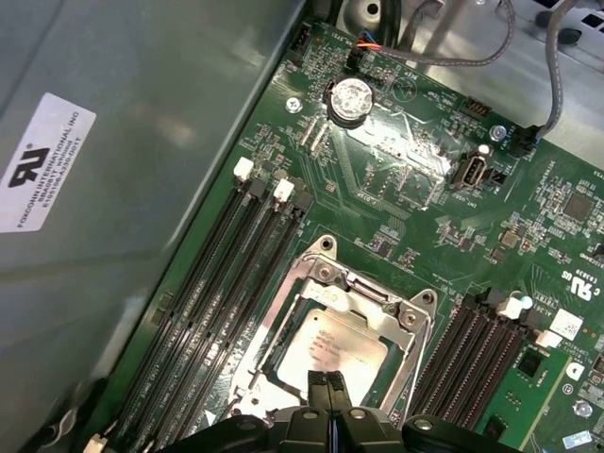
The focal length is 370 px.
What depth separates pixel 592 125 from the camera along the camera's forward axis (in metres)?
0.194

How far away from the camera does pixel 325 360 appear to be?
174 millimetres

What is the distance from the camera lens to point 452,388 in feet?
0.585

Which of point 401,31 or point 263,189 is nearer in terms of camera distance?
point 263,189

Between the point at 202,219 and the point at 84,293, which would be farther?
the point at 202,219

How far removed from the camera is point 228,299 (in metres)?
0.181

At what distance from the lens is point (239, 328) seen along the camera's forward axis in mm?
180

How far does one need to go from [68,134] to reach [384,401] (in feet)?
0.556

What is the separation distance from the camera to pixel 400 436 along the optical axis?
0.098 m

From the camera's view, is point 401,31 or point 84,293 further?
point 401,31

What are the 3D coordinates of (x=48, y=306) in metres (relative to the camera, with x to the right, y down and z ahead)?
(-0.073, 0.022, 0.106)

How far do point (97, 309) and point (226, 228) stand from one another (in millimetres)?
65

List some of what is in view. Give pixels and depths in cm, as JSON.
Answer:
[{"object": "cpu cover", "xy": [373, 293], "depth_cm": 17.6}]

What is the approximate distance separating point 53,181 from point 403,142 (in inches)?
5.85

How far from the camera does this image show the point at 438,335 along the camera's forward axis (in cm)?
18.1

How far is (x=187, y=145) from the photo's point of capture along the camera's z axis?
0.456 feet

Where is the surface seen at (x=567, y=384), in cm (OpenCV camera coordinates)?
(13.0, 7.6, 18.1)

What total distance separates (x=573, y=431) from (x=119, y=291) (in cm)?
22.2
